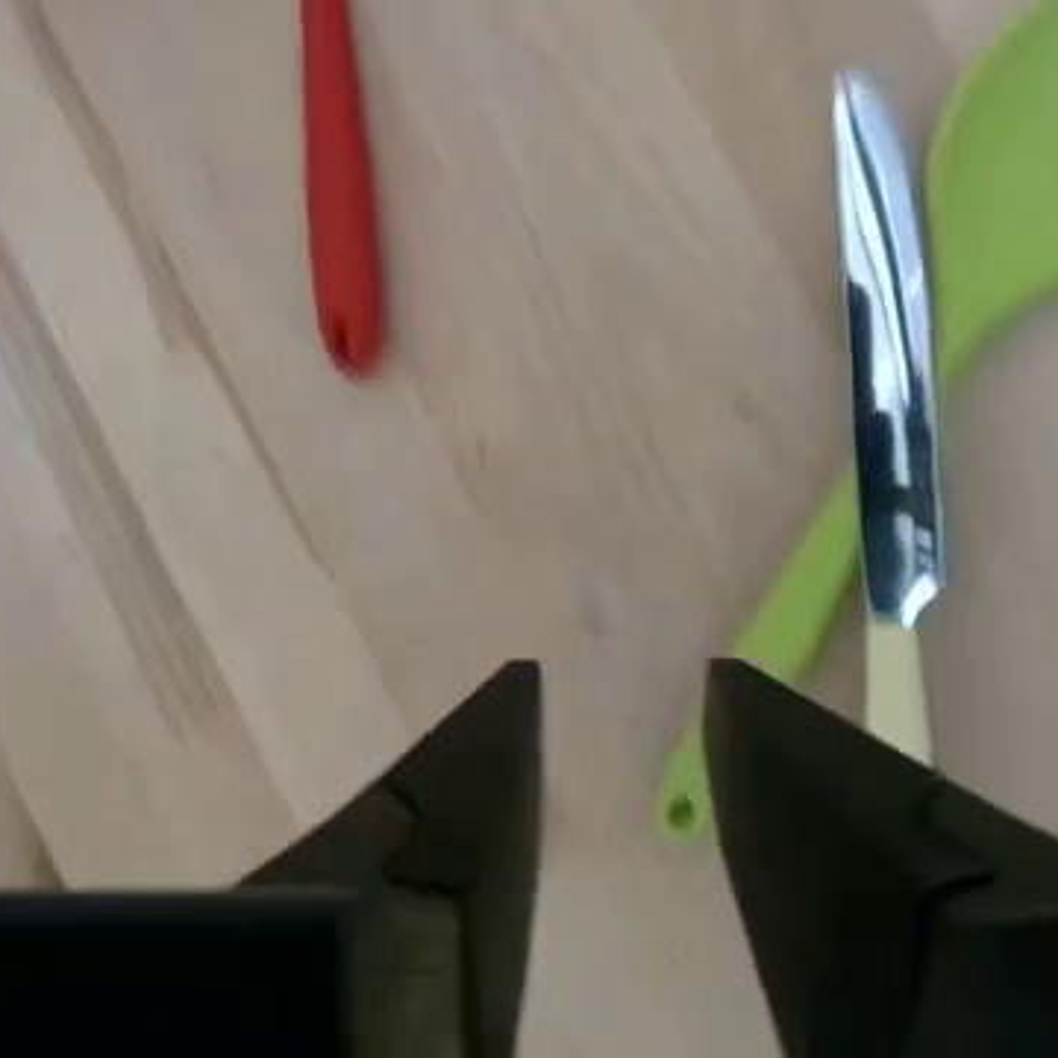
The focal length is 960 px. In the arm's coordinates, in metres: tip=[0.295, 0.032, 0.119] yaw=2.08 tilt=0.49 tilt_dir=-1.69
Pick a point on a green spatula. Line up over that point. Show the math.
Green spatula: pixel (1027, 204)
Spot straight below the gripper: (771, 586)
Offset right in the image: about 0.047 m
Offset up in the image: about 0.076 m
Image right, in the arm's axes = (cos(yaw), sin(yaw)) = (cos(2.08), sin(2.08)) = (-0.487, 0.873)
Image up, in the arm's axes = (-sin(yaw), cos(yaw)) = (-0.873, -0.487)
Move = offset right * image right + offset up * image up = 0.047 * (-0.487, 0.873) + 0.076 * (-0.873, -0.487) = (-0.089, 0.004) m
New position = tip + move = (0.295, 0.032) + (-0.089, 0.004) = (0.206, 0.036) m
Length of the move = sqrt((-0.089)^2 + 0.004^2) = 0.089 m
Already lined up (within 0.02 m)? 0.089 >= 0.02, so no
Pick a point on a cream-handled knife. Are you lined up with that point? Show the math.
Cream-handled knife: pixel (886, 442)
Spot straight below the gripper: (771, 586)
Offset right in the image: about 0.024 m
Offset up in the image: about 0.030 m
Image right, in the arm's axes = (cos(yaw), sin(yaw)) = (cos(2.08), sin(2.08)) = (-0.487, 0.873)
Image up, in the arm's axes = (-sin(yaw), cos(yaw)) = (-0.873, -0.487)
Move = offset right * image right + offset up * image up = 0.024 * (-0.487, 0.873) + 0.030 * (-0.873, -0.487) = (-0.038, 0.006) m
New position = tip + move = (0.295, 0.032) + (-0.038, 0.006) = (0.257, 0.038) m
Length of the move = sqrt((-0.038)^2 + 0.006^2) = 0.038 m
Lined up (within 0.02 m)? 0.038 >= 0.02, so no
